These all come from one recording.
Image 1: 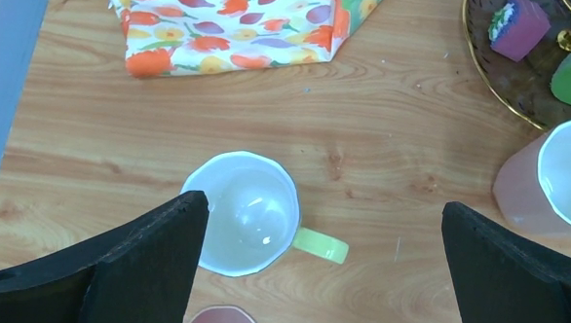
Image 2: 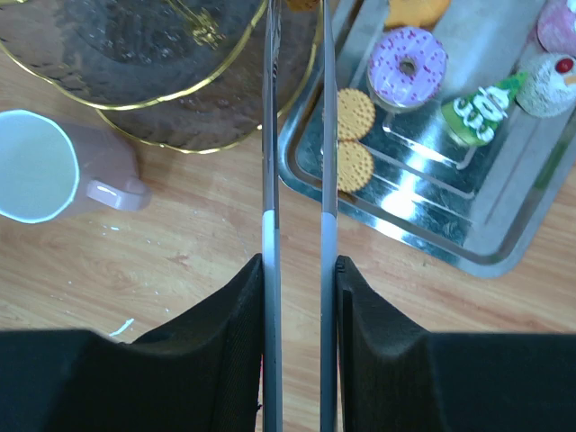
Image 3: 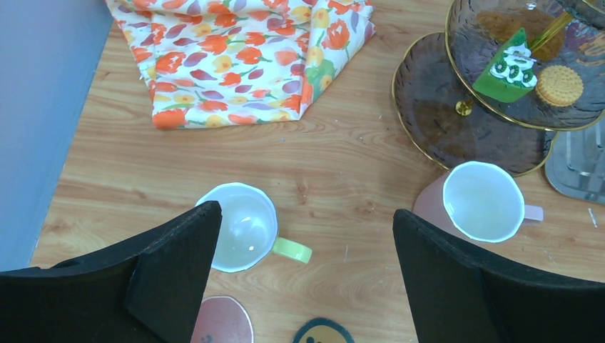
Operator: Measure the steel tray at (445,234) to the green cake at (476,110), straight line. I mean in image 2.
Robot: 121 mm
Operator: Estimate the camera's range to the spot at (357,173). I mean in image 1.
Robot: 394 mm
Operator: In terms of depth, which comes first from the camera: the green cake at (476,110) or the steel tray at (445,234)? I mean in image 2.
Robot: the green cake
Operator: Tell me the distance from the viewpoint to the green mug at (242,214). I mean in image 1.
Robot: 385 mm
